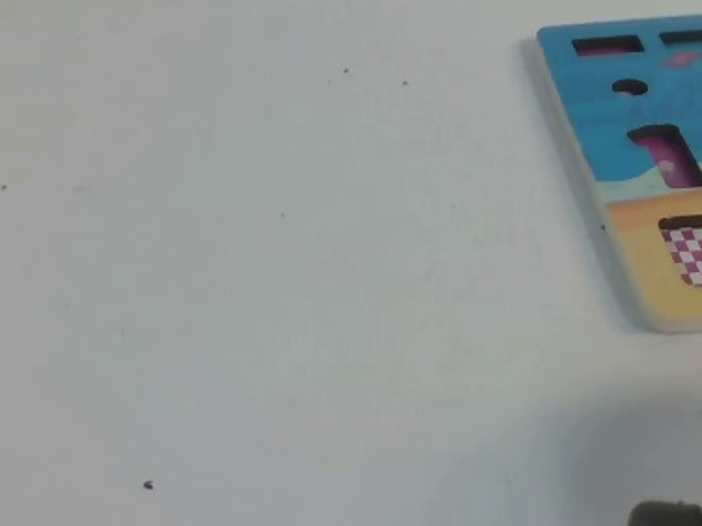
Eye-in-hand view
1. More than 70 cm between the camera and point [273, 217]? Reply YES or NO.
NO
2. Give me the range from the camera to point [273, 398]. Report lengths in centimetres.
Roughly 30.2 cm
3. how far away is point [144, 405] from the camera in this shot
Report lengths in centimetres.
Roughly 30.1 cm
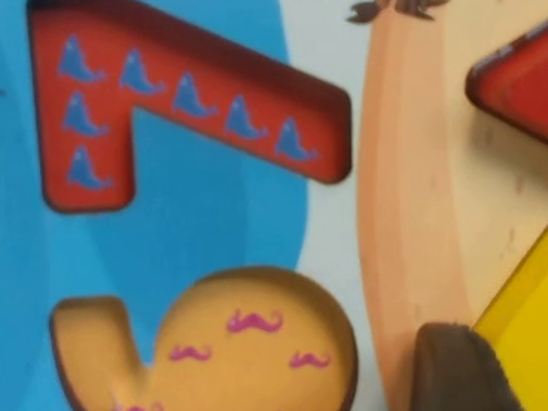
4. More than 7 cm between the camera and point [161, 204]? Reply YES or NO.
YES
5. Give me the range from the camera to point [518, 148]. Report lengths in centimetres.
Roughly 11.1 cm
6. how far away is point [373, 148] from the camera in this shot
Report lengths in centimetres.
Roughly 11.0 cm
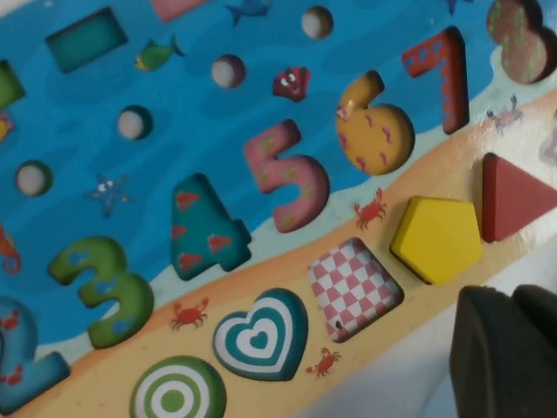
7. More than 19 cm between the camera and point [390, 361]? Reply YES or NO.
YES
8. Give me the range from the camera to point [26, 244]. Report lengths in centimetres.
Roughly 21.3 cm
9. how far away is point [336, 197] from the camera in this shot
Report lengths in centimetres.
Roughly 22.5 cm
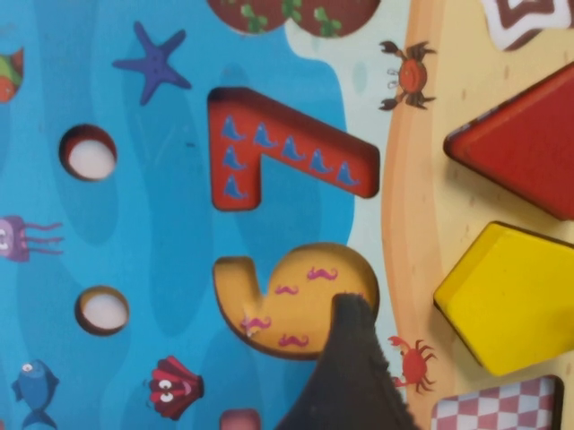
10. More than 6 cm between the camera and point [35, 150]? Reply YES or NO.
YES
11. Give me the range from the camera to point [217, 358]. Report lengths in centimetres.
Roughly 12.8 cm
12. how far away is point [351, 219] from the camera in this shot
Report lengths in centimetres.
Roughly 12.3 cm
